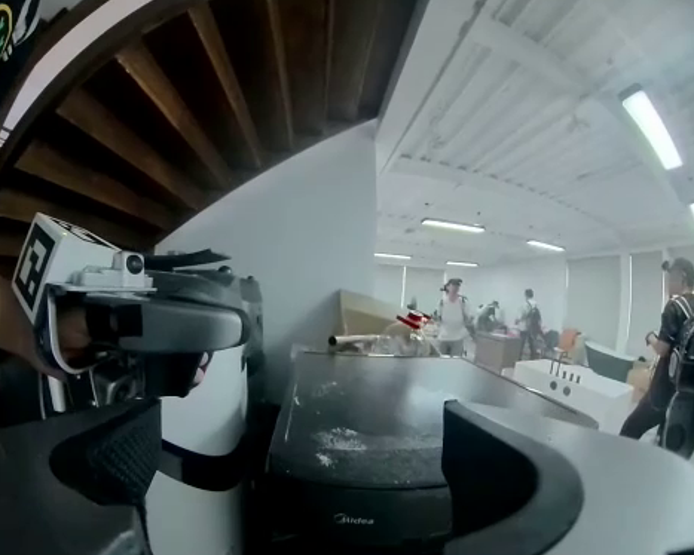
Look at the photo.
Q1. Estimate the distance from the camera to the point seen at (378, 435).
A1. About 0.29 meters

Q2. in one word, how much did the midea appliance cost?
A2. unknown

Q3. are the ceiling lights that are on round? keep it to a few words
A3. no, they're long and straight

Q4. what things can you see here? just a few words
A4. wooden stairs, ceiling lights, people, a midea appliance, a white tub

